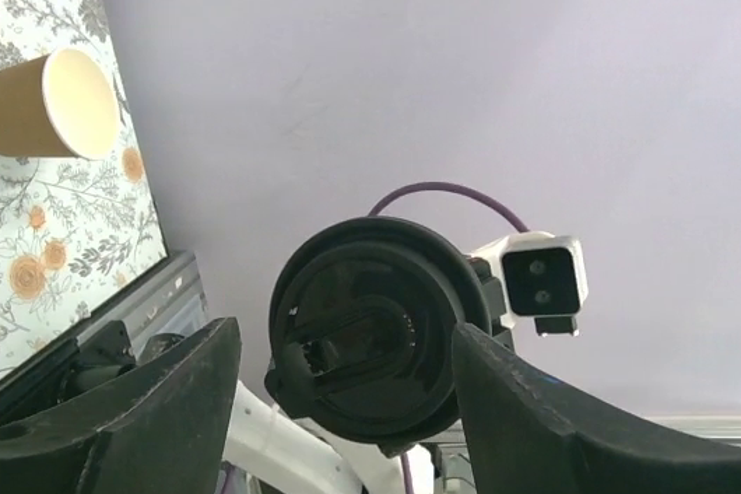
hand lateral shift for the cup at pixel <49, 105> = 22 cm left.
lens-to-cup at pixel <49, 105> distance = 39 cm.
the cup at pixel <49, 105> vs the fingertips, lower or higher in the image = Higher.
